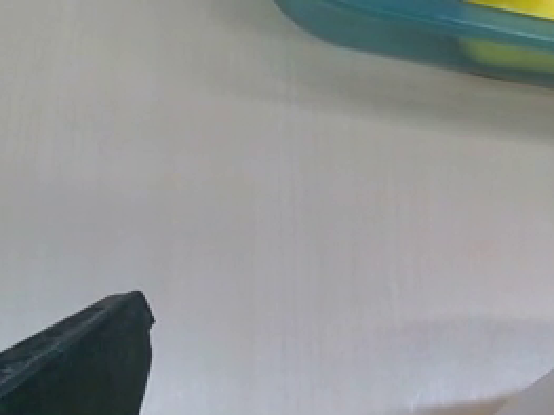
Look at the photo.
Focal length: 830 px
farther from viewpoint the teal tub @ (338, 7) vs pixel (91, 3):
pixel (91, 3)
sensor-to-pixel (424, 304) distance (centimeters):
37.0
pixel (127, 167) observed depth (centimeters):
37.2
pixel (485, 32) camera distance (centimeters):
33.5
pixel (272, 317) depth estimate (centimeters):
35.9
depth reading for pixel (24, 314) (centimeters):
34.7
